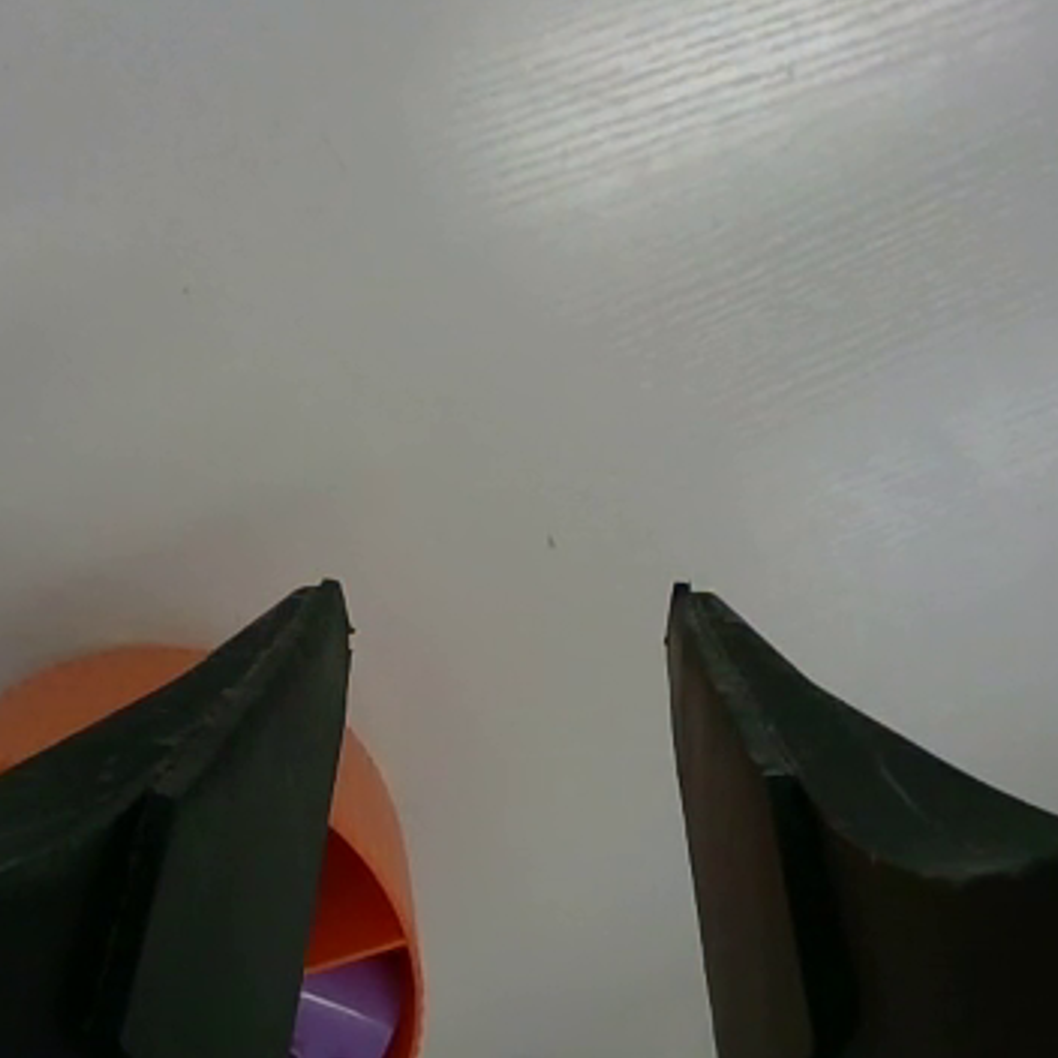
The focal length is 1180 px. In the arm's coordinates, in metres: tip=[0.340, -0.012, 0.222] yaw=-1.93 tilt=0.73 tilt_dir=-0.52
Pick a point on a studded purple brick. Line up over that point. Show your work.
Studded purple brick: pixel (347, 1011)
Going straight down, the gripper lands at: (434, 429)
Error right in the picture ≈ -0.029 m
Error up in the picture ≈ -0.137 m
Picture right, in the arm's axes = (cos(yaw), sin(yaw)) = (cos(-1.93), sin(-1.93)) = (-0.352, -0.936)
Picture up, in the arm's axes = (-sin(yaw), cos(yaw)) = (0.936, -0.352)
Move = error right * picture right + error up * picture up = -0.029 * (-0.352, -0.936) + (-0.137) * (0.936, -0.352) = (-0.118, 0.075) m
Target = tip + move = (0.340, -0.012) + (-0.118, 0.075) = (0.222, 0.063) m
Distance to move = sqrt((-0.118)^2 + 0.075^2) = 0.140 m
Lined up already (within 0.02 m)? 0.140 >= 0.02, so no
